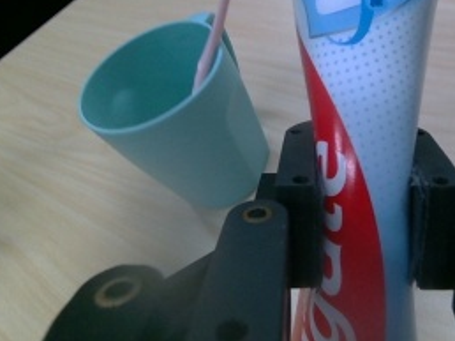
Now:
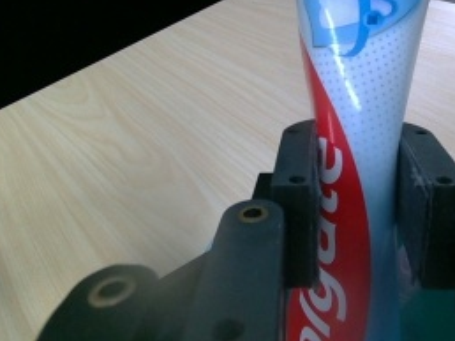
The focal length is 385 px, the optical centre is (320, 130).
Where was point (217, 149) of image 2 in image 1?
hidden
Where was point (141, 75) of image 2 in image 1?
[42, 61]
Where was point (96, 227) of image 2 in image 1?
[32, 173]
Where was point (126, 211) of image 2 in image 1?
[53, 157]
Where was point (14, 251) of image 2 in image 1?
out of view
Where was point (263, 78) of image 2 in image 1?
hidden
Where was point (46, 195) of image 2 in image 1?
out of view
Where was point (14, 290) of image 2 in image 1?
out of view
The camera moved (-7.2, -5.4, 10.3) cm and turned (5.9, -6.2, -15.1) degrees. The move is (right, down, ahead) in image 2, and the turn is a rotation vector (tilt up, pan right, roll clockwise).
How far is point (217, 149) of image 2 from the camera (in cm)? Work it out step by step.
In image 1: hidden, so can't triangulate
Depth by eye: about 29.7 cm
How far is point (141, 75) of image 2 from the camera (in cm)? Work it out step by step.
In image 1: (42, 61)
Lens distortion: small
Corrected for the turn = (42, 61) rotated by (-5.9, 6.2, 15.1) degrees = (125, 45)
Disparity in y = 45 - 75 = -30 px
Pixels from centre = 45 - 130 = -85 px
Depth = (focal length * move down - pixels from centre * move ahead) / disparity = (385 * (-5.4) - (-85) * 10.3) / (-30) = (-2079 - (-875.5)) / (-30) = -1203.5 / (-30) = 40.1 cm
